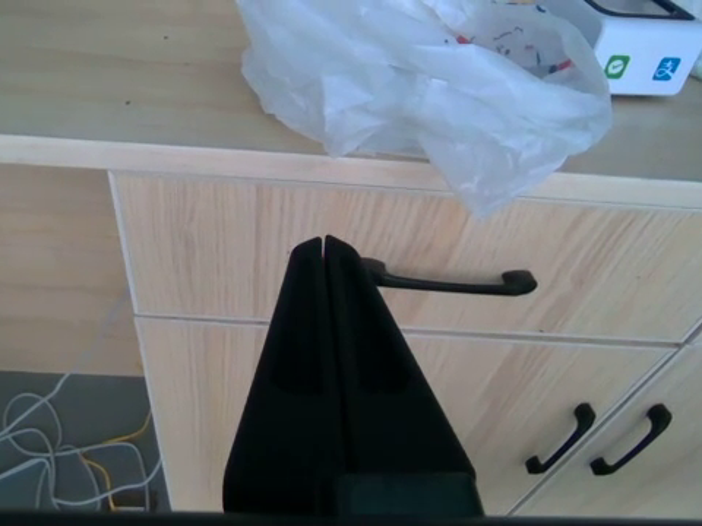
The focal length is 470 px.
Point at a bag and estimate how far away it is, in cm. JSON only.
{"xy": [459, 82], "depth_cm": 19.5}
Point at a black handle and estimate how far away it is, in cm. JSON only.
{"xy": [658, 414], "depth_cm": 45.2}
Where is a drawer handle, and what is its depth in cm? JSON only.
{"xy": [518, 285], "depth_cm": 32.2}
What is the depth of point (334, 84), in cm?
19.5
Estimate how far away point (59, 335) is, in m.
1.08
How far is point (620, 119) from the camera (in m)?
0.33
